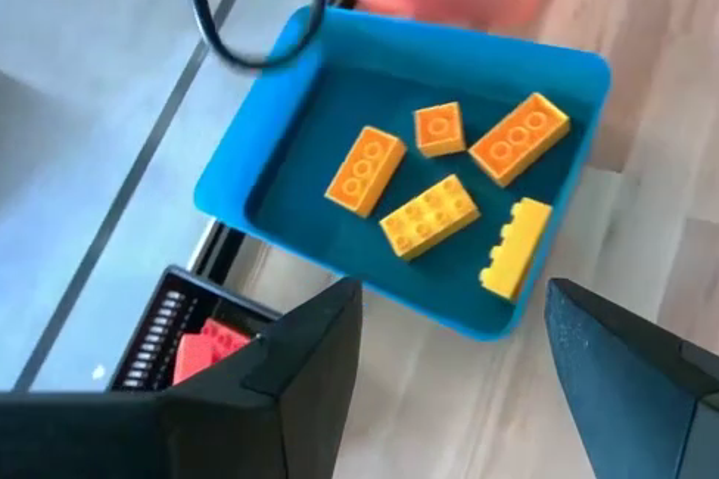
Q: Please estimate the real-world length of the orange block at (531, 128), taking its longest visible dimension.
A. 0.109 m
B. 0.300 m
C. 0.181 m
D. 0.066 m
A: D.
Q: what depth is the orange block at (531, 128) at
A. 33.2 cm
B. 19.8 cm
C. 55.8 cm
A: A.
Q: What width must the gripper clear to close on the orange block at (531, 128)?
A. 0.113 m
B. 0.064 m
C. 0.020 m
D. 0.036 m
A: D.
